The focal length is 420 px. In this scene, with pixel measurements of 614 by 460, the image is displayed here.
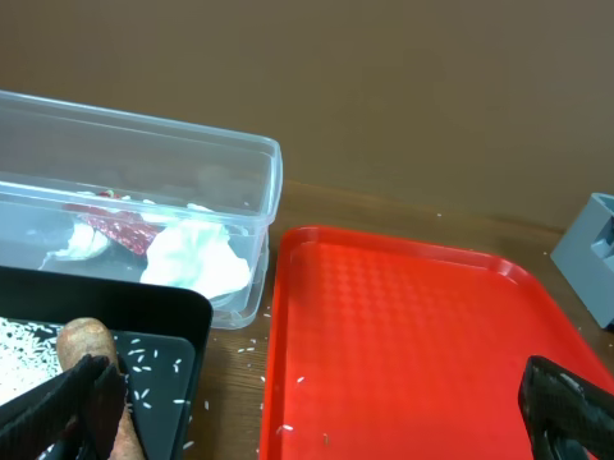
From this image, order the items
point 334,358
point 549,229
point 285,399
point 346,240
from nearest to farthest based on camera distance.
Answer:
point 285,399 < point 334,358 < point 346,240 < point 549,229

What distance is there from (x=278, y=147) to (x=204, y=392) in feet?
0.795

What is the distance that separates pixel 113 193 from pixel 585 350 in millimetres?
500

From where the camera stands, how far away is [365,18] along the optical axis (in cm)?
51.4

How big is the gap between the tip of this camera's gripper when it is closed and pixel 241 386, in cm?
21.9

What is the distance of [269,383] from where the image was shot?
0.284 meters

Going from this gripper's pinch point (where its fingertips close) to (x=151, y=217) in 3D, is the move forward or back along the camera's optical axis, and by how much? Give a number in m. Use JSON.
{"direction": "forward", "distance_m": 0.186}

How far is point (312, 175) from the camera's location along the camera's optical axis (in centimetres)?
61.9

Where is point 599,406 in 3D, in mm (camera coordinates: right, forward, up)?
(49, 67, -30)

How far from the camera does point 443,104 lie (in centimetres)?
56.0

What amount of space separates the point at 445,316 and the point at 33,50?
1.971 ft

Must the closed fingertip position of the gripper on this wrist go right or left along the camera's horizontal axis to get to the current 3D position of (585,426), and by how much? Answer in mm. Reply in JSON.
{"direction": "right", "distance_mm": 46}

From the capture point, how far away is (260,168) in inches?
17.63

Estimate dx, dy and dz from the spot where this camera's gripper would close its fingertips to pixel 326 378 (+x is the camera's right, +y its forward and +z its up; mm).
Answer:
(13, 217, -78)

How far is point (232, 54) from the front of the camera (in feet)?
1.771

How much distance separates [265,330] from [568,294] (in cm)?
37.6

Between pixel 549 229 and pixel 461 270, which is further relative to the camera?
pixel 549 229

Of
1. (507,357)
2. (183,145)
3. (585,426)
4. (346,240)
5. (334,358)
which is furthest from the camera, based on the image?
(346,240)

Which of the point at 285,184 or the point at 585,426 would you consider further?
the point at 285,184

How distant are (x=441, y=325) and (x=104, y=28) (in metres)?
0.534

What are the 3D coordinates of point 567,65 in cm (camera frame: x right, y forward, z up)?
(34.3, 53.1, 21.7)

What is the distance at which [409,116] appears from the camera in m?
0.571

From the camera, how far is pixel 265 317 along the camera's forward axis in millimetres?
358

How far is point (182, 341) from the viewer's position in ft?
1.038

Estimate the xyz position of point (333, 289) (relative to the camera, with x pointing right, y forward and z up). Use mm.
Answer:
(26, 405, -58)

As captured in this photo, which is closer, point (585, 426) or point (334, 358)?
point (585, 426)

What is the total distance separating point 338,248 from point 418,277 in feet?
0.312
